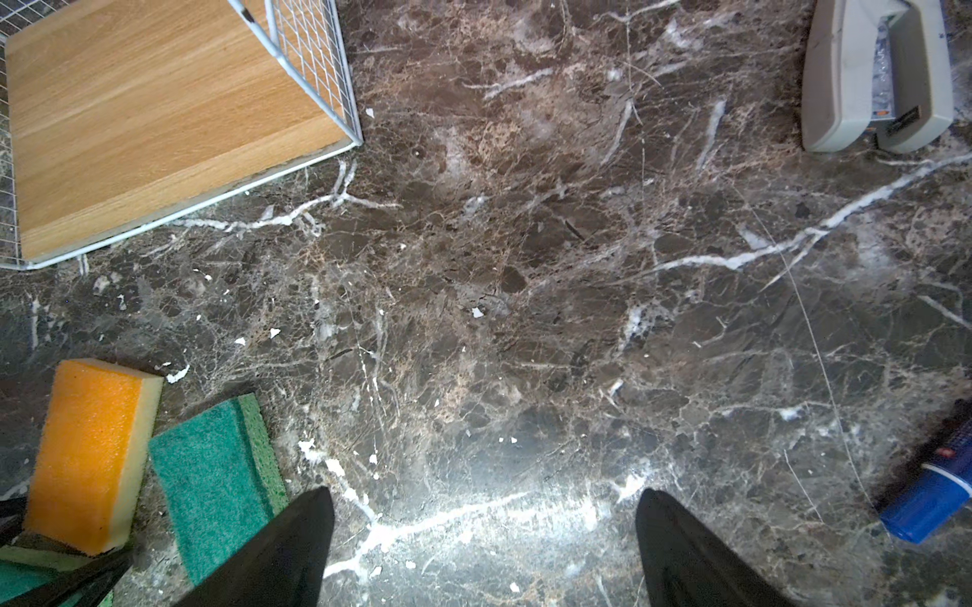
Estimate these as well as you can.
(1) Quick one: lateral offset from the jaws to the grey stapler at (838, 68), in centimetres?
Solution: right: 18.5
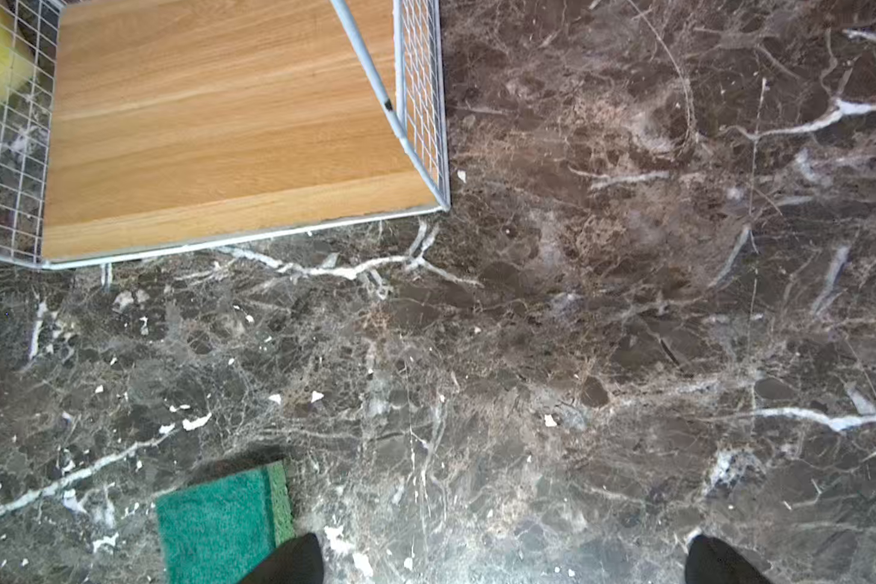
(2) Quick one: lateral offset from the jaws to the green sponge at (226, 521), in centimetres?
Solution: left: 16.3
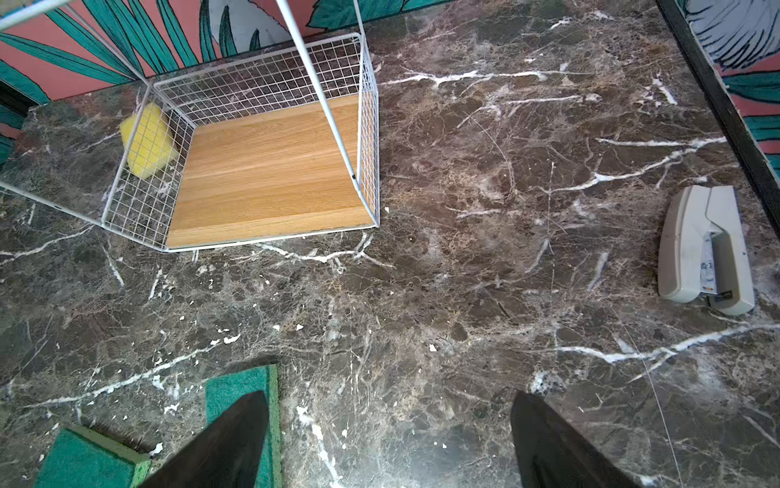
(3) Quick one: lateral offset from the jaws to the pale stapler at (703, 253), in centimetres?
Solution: right: 27.3
